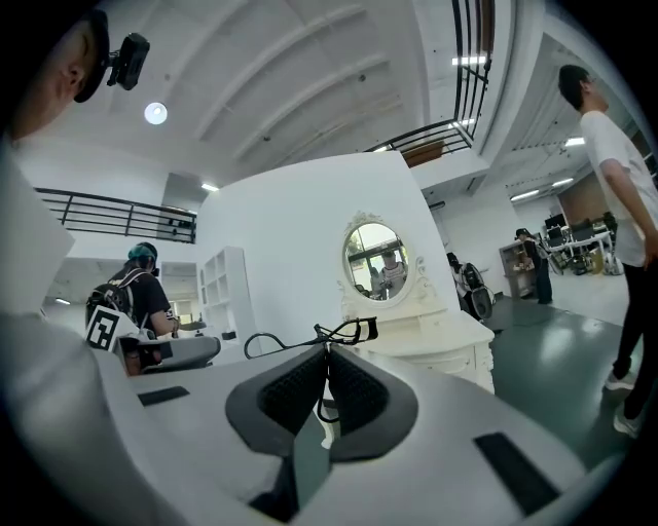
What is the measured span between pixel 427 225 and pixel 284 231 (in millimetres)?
1258

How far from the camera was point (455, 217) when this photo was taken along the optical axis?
2944 mm

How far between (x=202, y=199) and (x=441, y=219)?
7.047 m

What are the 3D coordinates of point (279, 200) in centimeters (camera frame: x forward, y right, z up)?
(158.8, -54.5, 71.5)

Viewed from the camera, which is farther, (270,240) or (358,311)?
(270,240)

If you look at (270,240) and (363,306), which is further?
(270,240)

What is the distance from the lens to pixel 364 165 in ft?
3.804

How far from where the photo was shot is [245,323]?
1606mm

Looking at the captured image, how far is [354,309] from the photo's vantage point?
1111 millimetres

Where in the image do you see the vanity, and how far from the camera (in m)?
(437,332), 0.661 m

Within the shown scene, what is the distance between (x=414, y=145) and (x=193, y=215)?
537.6cm

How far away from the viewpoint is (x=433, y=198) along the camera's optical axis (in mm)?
2736

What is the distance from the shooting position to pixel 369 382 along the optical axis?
6.4 cm

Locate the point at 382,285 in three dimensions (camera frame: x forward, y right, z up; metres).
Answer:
(1.066, 0.386, -0.138)

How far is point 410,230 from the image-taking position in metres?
0.976

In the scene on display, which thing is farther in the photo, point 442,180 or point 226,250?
point 442,180

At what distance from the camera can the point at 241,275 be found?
1752 millimetres

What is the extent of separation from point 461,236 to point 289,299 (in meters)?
3.827

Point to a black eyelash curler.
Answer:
[331,332]
